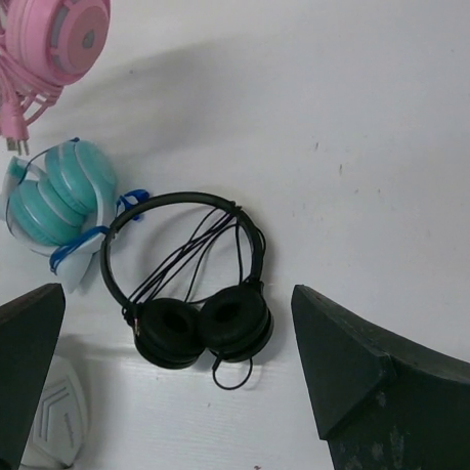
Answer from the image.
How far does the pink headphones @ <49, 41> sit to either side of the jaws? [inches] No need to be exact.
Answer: Around 4 inches to the left.
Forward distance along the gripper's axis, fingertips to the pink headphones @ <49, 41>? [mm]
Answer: It's 249 millimetres.
